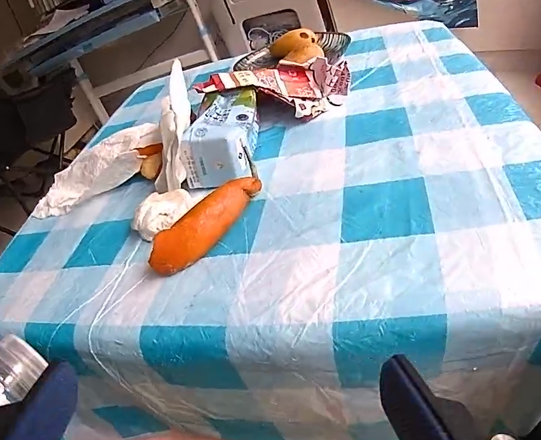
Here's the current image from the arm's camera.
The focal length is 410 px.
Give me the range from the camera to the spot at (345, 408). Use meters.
About 0.227 meters from the camera.

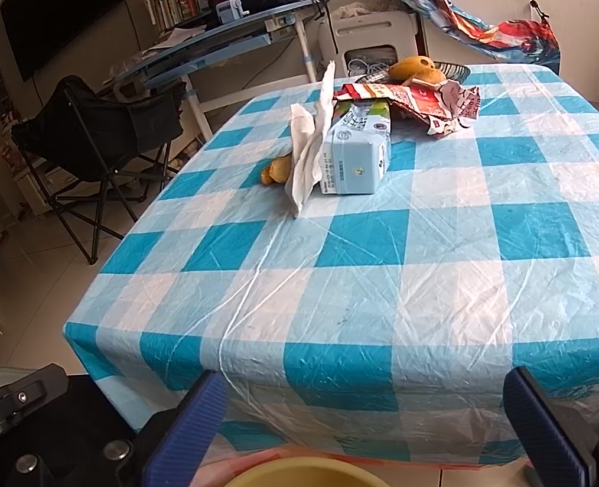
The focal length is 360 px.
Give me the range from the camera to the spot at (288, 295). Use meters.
About 0.208 meters from the camera.

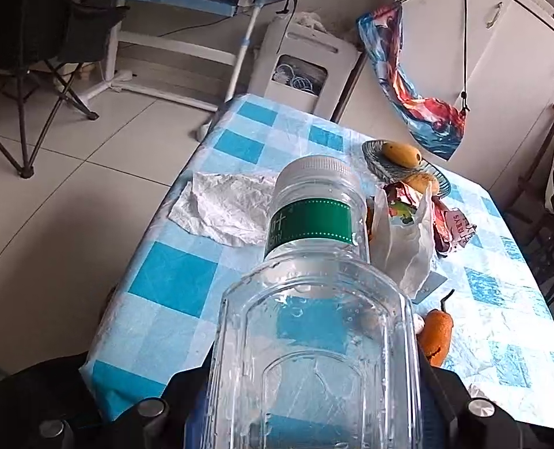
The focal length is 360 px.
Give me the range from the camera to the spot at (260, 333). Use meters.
About 0.090 meters from the camera.

